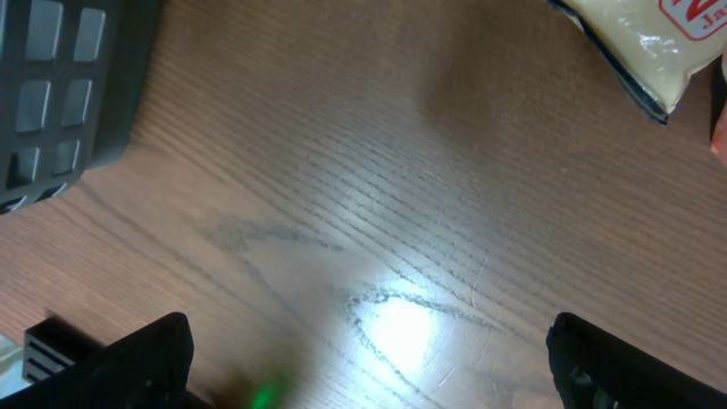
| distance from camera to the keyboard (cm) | Not visible |
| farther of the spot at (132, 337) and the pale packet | pale packet |
